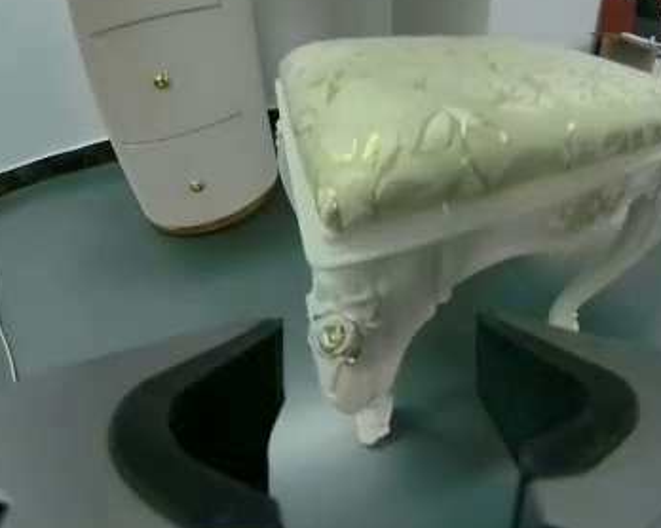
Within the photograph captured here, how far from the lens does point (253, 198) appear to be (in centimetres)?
69.8

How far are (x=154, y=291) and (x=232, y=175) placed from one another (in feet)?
0.985

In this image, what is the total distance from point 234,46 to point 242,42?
0.092ft

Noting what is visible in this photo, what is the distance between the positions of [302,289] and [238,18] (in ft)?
1.834

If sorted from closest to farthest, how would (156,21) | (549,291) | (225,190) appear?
(156,21) < (549,291) < (225,190)

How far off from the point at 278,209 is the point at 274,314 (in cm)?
29.3

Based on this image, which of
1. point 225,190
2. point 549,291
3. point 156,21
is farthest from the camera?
point 225,190

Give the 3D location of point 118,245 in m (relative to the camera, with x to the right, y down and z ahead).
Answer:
(-0.553, -0.019, 0.696)

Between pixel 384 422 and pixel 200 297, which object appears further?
pixel 200 297

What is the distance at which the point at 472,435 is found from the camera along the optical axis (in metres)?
0.371

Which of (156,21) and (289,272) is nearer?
(156,21)

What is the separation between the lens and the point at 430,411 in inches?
15.86

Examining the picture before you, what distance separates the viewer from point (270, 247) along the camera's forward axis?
0.643 m

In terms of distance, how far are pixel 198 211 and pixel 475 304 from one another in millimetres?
608

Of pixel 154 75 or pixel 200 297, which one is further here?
pixel 200 297

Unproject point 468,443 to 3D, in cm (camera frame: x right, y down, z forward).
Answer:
(17.9, 26.5, 36.6)

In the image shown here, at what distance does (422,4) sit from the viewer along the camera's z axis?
48.2 cm

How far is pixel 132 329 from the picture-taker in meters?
0.545

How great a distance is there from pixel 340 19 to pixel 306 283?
0.898 metres

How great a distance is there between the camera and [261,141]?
652mm

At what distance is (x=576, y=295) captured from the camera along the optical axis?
0.340 metres

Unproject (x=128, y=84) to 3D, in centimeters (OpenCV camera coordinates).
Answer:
(-37.8, -28.8, 40.5)

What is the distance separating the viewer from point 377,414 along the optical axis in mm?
342
